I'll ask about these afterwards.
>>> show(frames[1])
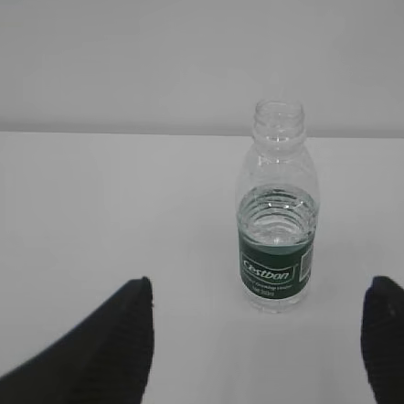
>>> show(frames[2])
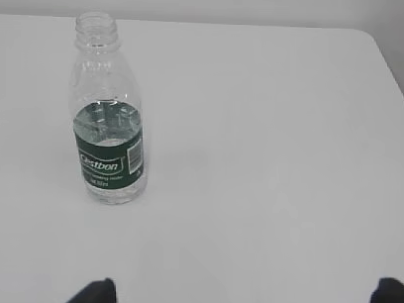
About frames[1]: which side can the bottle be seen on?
right
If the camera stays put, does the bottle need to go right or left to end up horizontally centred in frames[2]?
right
